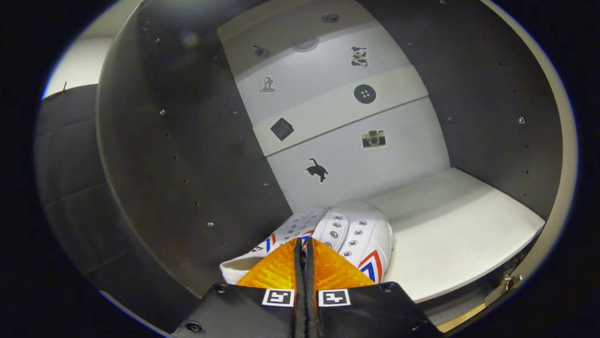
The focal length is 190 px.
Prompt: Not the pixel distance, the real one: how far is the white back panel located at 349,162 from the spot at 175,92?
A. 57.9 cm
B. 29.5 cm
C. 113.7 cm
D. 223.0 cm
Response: B.

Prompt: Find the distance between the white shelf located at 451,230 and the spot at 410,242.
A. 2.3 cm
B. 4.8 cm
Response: B.

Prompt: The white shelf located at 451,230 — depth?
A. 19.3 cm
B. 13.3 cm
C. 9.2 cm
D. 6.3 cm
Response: B.

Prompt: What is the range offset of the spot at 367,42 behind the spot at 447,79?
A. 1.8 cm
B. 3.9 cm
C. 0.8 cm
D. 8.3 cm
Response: D.

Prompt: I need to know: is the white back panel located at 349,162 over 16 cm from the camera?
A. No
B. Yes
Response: B.

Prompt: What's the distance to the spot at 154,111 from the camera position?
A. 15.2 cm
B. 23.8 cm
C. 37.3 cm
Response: A.

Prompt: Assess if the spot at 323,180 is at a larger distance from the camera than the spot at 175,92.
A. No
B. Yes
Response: B.

